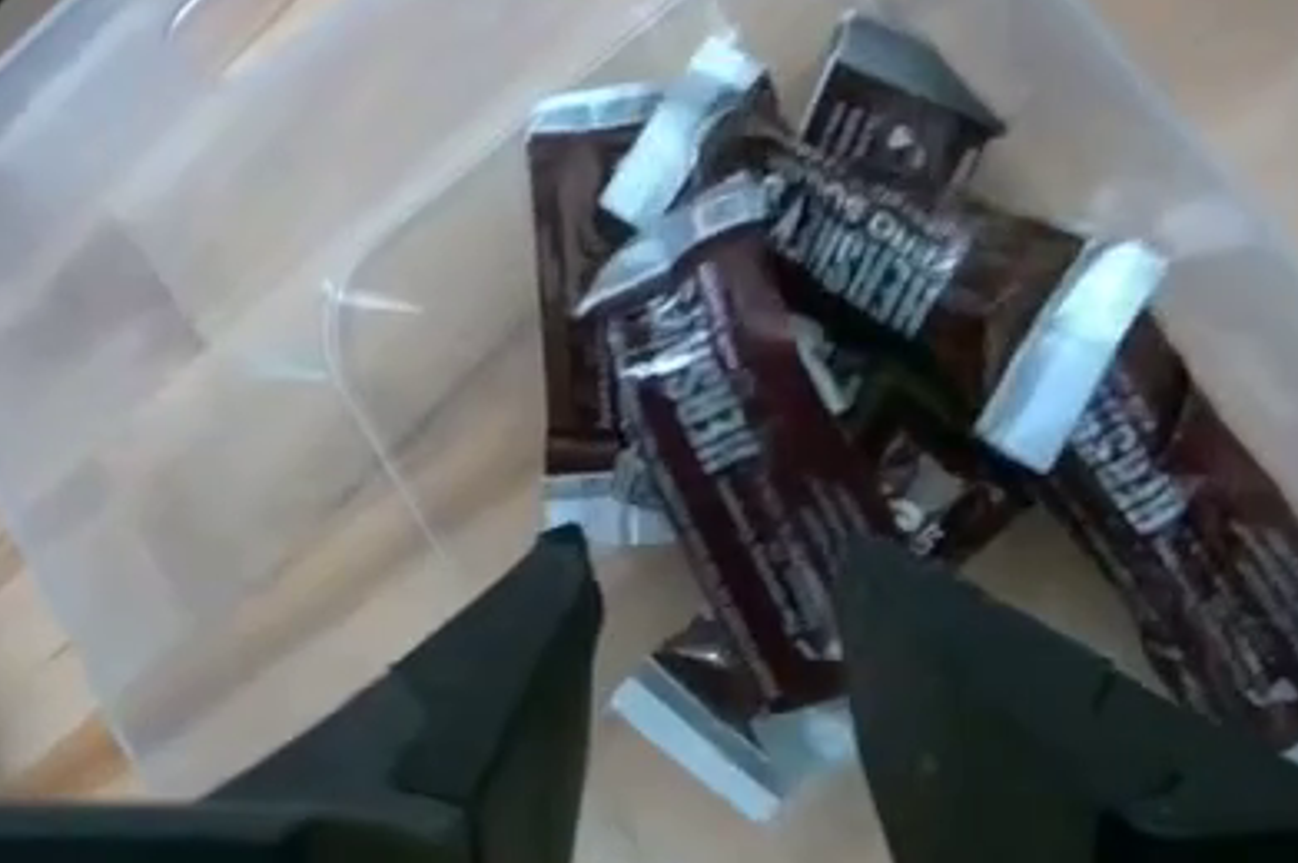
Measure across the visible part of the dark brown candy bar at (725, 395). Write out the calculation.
Actual size ≈ 7.2 cm
Edges: (658, 221), (838, 685)
Size in the image = sqrt((838 - 658)^2 + (685 - 221)^2) = 498 px
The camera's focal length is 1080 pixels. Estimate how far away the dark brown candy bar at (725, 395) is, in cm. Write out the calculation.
Distance from the camera = focal length * actual size / size in the image = 1080 * 7.2 / 498 = 15.6 cm
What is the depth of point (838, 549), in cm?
15.0
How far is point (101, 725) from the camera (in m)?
0.219
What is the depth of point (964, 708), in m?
0.075
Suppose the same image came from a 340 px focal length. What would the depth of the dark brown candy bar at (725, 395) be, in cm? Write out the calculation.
Distance from the camera = focal length * actual size / size in the image = 340 * 7.2 / 498 = 4.9 cm
